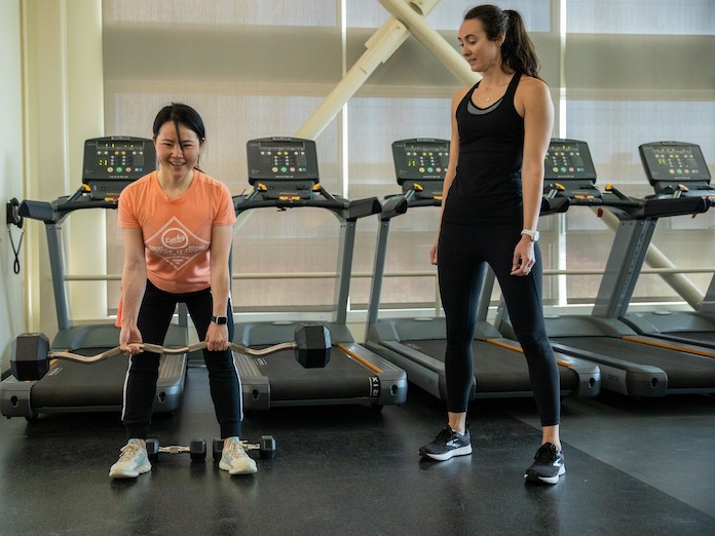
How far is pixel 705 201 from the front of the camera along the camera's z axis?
447cm

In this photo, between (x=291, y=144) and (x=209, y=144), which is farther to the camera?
(x=209, y=144)

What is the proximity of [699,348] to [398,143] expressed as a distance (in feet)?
7.29

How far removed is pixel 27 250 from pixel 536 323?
3830 millimetres

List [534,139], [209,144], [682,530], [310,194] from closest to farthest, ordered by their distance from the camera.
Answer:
[682,530], [534,139], [310,194], [209,144]

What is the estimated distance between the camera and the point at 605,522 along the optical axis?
2.19 metres

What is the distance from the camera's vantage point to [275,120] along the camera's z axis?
581cm

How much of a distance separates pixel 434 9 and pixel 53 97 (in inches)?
117

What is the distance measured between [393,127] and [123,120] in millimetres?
2083

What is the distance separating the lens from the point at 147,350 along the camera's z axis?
93.3 inches

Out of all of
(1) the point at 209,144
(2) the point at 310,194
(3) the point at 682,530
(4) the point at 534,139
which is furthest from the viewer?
(1) the point at 209,144

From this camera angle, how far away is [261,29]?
5805 mm

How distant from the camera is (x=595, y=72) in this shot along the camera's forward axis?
20.6 feet

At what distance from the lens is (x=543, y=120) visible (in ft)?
8.11

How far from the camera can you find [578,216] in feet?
20.6

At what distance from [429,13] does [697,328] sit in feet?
10.3

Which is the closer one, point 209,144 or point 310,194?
point 310,194

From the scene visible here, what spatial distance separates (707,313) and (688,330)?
279mm

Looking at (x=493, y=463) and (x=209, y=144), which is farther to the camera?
(x=209, y=144)

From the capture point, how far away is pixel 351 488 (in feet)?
8.34

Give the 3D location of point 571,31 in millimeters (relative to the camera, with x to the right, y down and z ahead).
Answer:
(1795, -1985, 6277)

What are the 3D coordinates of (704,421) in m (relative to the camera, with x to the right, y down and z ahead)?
(1.64, 0.73, 3.54)

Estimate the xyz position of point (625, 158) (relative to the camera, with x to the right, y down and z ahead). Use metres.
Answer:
(2.26, -0.93, 6.34)
